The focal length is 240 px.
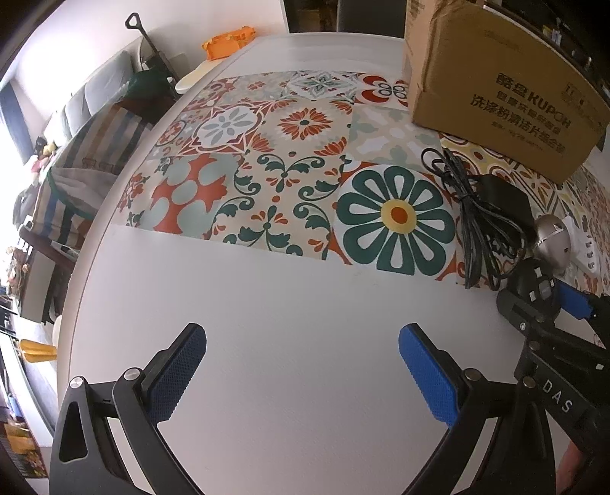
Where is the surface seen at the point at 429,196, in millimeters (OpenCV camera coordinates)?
(99, -49, 158)

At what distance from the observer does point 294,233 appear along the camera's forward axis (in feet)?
0.525

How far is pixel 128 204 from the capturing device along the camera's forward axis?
0.199 m

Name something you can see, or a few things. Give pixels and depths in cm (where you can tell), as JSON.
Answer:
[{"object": "hub", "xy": [534, 282]}, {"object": "orange container", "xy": [229, 40]}, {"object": "patterned tile mat", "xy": [290, 168], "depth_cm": 18.3}, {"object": "sofa", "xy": [95, 99]}]

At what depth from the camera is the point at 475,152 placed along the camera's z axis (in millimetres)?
172

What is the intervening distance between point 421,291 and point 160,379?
0.476 feet

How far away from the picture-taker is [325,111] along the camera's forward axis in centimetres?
21.1

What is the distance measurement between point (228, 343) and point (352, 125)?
216 mm

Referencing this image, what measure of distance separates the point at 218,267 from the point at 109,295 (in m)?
0.125

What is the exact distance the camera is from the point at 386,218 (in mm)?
155

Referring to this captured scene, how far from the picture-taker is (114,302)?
16.0cm

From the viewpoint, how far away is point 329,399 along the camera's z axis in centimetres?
11.8

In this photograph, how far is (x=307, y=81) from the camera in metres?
0.246

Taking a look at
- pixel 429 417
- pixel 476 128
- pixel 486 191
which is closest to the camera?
pixel 429 417

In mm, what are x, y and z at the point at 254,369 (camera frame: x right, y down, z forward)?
(-29, 68, 130)

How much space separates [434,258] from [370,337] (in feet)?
0.226

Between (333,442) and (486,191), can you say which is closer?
(333,442)

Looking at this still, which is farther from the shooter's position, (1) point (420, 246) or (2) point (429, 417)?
(1) point (420, 246)
